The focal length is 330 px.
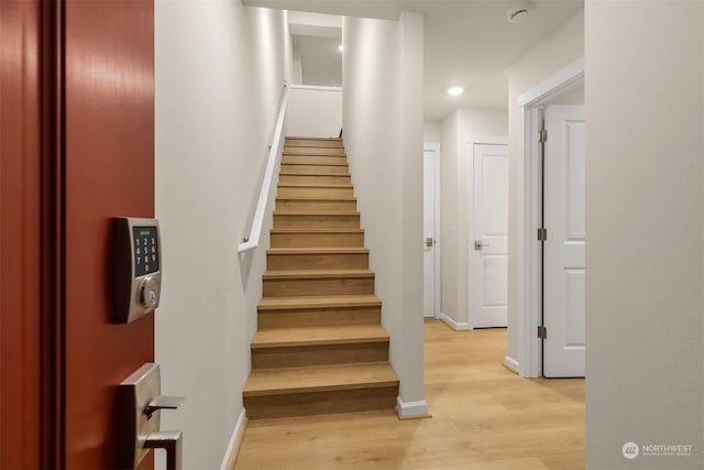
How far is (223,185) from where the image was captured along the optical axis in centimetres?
153

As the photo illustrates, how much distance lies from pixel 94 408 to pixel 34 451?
69 mm

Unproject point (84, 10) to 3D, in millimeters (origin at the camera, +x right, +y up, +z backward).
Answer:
(-274, 229, -341)

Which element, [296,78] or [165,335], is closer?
[165,335]

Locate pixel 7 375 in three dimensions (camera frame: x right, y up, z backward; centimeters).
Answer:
(-27, -11, -26)

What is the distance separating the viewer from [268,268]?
2824mm

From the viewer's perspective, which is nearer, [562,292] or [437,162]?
[562,292]

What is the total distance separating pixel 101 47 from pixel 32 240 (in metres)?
0.23

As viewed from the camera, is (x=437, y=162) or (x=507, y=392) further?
(x=437, y=162)

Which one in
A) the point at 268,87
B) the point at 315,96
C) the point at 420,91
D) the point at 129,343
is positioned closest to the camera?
the point at 129,343

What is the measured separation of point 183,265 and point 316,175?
3.06m

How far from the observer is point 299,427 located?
187cm

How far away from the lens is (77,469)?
1.08ft

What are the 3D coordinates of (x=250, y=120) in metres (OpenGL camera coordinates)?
(-0.67, 0.75, -2.18)

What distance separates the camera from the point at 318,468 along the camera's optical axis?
1558mm

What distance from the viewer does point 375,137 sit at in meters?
2.72

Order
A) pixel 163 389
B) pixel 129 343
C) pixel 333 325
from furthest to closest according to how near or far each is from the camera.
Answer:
pixel 333 325
pixel 163 389
pixel 129 343

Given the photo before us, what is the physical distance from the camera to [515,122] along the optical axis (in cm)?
272

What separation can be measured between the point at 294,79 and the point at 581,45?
536 cm

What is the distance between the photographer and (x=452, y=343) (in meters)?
3.31

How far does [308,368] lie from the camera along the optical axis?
85.7 inches

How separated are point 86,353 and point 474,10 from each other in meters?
2.44

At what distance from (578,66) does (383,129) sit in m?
1.27
